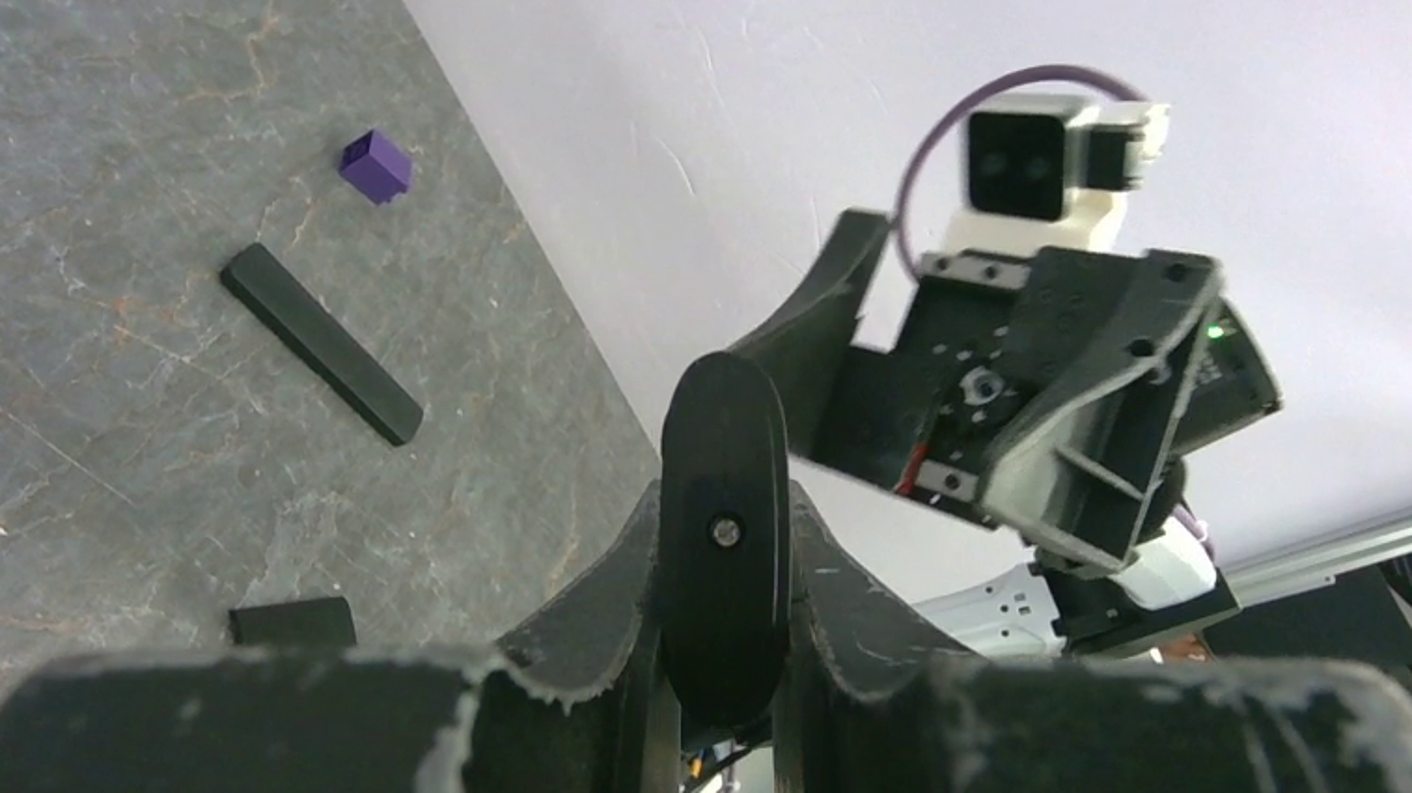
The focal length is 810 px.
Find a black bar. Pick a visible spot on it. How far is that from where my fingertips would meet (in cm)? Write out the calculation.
Where the fingertips would meet: pixel (727, 491), depth: about 14.9 cm
Black bar: pixel (256, 275), depth: about 47.4 cm
Forward = object depth - fingertip depth = 47.4 - 14.9 = 32.5 cm
Right of the fingertips: about -28.3 cm
Down from the fingertips: about -8.7 cm
Total distance = sqrt(forward^2 + right^2 + down^2) = sqrt(32.5^2 + (-28.3)^2 + (-8.7)^2) = 44.0 cm
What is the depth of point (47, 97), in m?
0.41
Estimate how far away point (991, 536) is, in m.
0.93
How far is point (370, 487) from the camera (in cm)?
50.2
